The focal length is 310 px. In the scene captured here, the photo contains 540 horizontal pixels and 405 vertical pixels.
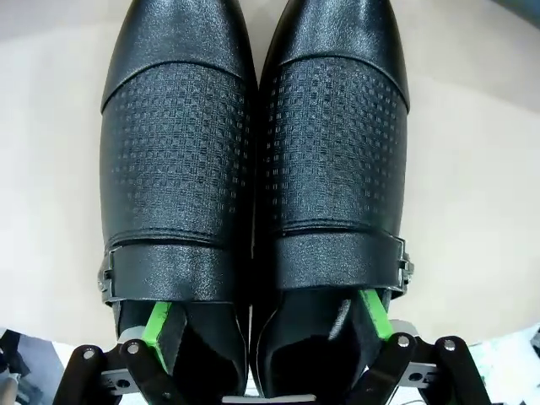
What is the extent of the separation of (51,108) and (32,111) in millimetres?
18

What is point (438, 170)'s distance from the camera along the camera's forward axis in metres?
0.194

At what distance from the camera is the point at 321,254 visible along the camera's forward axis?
113 millimetres

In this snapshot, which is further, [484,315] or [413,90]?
[484,315]

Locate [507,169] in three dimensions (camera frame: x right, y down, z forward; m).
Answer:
(0.198, -0.032, 0.199)

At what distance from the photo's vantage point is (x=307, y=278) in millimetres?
112

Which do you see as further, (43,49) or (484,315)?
(484,315)

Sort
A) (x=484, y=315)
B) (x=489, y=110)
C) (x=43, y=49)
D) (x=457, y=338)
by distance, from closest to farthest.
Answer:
1. (x=457, y=338)
2. (x=43, y=49)
3. (x=489, y=110)
4. (x=484, y=315)

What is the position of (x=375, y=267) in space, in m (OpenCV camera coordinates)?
(0.042, 0.024, 0.114)

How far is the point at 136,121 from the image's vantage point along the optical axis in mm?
122

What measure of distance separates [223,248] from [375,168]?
7.1cm

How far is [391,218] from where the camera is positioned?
0.129m

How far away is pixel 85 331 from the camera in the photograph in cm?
22.7

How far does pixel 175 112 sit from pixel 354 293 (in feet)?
0.337

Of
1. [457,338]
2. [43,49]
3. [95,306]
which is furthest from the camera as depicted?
[95,306]

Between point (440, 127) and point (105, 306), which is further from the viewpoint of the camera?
point (105, 306)

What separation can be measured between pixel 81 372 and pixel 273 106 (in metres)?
0.130

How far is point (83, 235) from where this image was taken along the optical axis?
192 mm

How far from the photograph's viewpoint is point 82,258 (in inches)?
7.83

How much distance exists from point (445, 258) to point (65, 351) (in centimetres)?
55.2

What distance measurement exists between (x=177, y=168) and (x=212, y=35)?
0.199ft

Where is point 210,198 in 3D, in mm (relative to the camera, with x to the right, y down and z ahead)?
(-23, -3, 116)

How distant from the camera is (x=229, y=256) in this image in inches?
4.59
